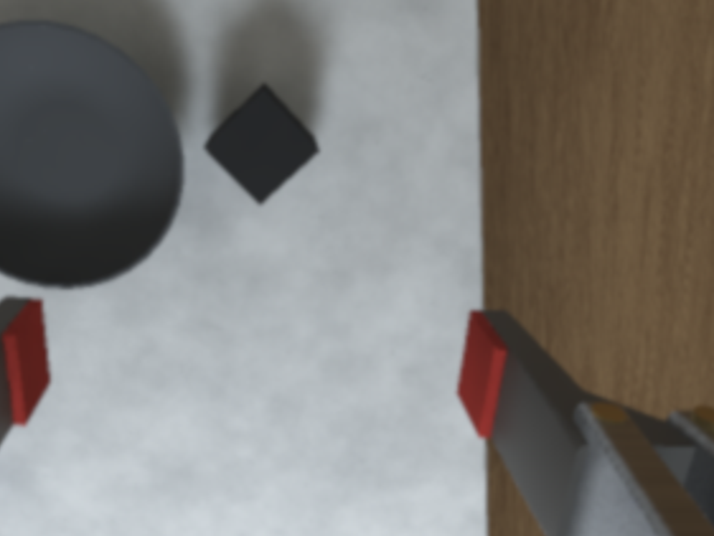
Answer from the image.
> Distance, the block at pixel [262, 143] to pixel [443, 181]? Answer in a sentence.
It comes to 139 millimetres.
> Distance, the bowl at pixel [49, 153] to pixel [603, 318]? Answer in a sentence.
It comes to 1429 millimetres.
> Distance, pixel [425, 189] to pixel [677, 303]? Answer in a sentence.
It comes to 1337 millimetres.
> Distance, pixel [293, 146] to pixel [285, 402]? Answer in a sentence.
It comes to 221 millimetres.
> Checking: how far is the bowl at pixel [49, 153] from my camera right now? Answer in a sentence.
Its depth is about 395 millimetres.
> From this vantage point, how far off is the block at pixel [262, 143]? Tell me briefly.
Around 367 millimetres.
